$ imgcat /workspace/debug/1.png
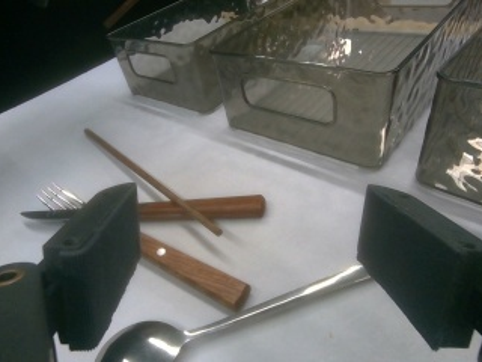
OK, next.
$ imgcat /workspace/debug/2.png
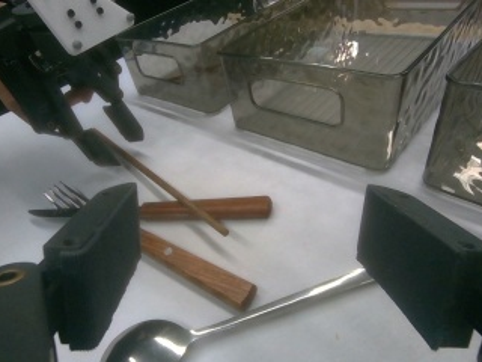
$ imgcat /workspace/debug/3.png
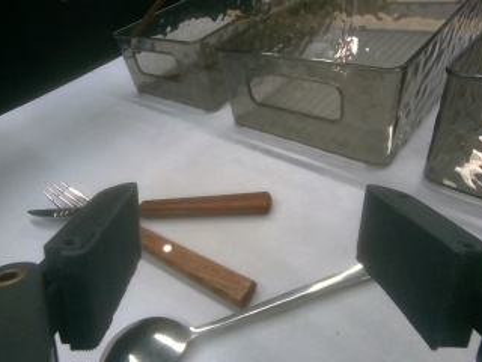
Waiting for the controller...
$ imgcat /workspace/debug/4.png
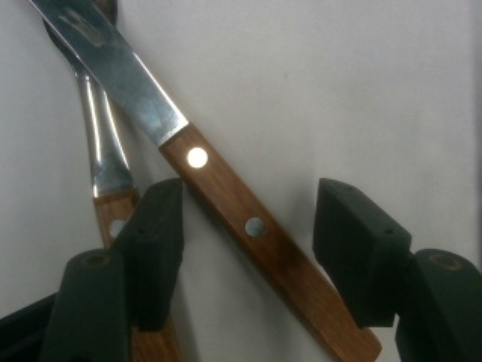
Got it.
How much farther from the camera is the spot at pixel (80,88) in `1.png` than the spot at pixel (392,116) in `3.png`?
256 mm
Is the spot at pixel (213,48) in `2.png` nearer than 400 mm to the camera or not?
Yep
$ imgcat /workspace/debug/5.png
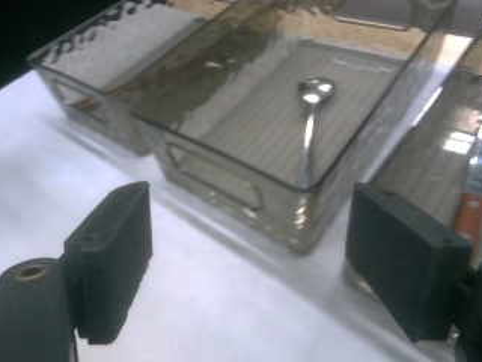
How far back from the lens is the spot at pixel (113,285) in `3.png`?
Roughly 76 mm
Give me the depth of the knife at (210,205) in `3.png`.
Roughly 232 mm
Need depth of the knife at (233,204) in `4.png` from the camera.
Roughly 101 mm
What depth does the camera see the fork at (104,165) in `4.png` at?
Roughly 103 mm
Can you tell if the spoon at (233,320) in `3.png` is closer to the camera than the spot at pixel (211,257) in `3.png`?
Yep
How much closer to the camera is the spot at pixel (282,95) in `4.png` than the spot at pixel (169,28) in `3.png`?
331 mm
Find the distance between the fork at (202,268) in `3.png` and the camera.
Roughly 193 mm
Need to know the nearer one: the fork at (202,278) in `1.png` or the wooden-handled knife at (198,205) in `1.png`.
The fork
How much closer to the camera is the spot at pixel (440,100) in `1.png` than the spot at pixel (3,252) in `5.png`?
84 mm
